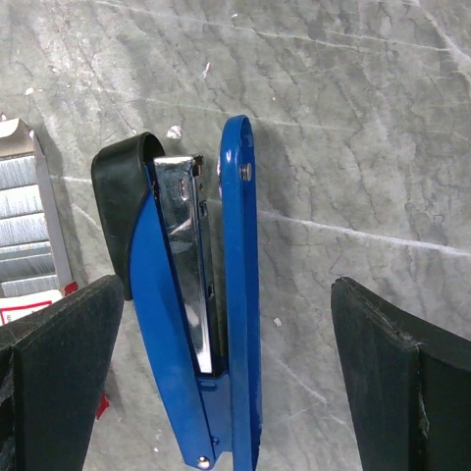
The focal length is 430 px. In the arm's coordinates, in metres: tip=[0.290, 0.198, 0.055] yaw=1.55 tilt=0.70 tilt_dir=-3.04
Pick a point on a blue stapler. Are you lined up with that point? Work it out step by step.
Blue stapler: at (238, 245)
Spot straight below the gripper: (230, 277)
Offset right in the picture: about 0.004 m
Offset up in the picture: about 0.012 m
Picture right, in the arm's axes = (cos(yaw), sin(yaw)) = (cos(1.55), sin(1.55)) = (0.021, 1.000)
Picture up, in the arm's axes = (-sin(yaw), cos(yaw)) = (-1.000, 0.021)
Move = offset right * picture right + offset up * picture up = 0.004 * (0.021, 1.000) + 0.012 * (-1.000, 0.021) = (-0.012, 0.004) m
Goal = tip + move = (0.290, 0.198) + (-0.012, 0.004) = (0.278, 0.202) m
Length of the move = sqrt((-0.012)^2 + 0.004^2) = 0.013 m
Lined up (within 0.02 m)? 0.013 < 0.02, so yes
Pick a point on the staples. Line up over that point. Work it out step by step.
Staples: at (11, 226)
Spot straight below the gripper: (230, 277)
Offset right in the picture: about -0.104 m
Offset up in the picture: about 0.014 m
Picture right, in the arm's axes = (cos(yaw), sin(yaw)) = (cos(1.55), sin(1.55)) = (0.021, 1.000)
Picture up, in the arm's axes = (-sin(yaw), cos(yaw)) = (-1.000, 0.021)
Move = offset right * picture right + offset up * picture up = -0.104 * (0.021, 1.000) + 0.014 * (-1.000, 0.021) = (-0.016, -0.104) m
Goal = tip + move = (0.290, 0.198) + (-0.016, -0.104) = (0.274, 0.094) m
Length of the move = sqrt((-0.016)^2 + (-0.104)^2) = 0.105 m
Lined up before moving (within 0.02 m)? 0.105 >= 0.02, so no
